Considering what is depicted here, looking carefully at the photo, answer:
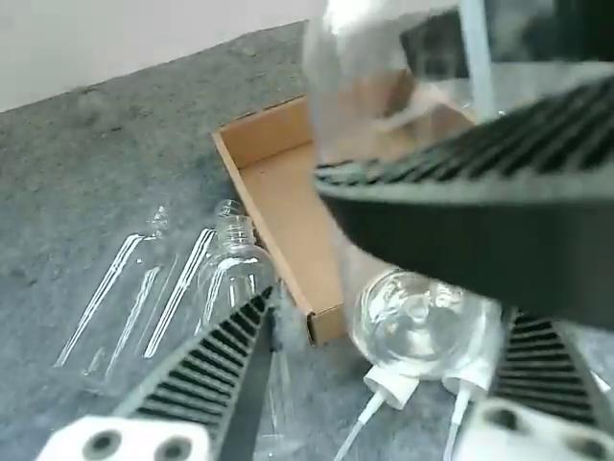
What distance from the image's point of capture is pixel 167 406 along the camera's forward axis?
7.8 centimetres

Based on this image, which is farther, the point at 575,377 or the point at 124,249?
the point at 124,249

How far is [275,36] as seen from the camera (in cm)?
42.4

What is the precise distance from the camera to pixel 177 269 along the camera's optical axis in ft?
0.906

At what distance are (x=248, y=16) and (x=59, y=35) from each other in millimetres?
164

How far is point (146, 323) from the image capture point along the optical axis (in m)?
0.256

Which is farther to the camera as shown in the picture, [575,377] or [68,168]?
[68,168]

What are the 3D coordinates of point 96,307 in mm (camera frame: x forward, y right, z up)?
(264, -127, -47)

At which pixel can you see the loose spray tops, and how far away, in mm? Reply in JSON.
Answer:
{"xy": [382, 389], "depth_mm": 206}

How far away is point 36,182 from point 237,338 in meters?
0.310

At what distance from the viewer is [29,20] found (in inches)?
13.82

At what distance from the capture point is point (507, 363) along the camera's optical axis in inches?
3.71

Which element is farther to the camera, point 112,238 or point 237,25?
point 237,25

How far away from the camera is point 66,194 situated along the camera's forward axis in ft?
1.057

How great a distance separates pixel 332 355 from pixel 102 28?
13.30 inches

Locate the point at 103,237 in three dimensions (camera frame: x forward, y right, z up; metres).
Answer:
(0.296, -0.138, -0.005)

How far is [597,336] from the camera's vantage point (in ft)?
0.756

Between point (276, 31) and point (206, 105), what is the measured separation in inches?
4.72
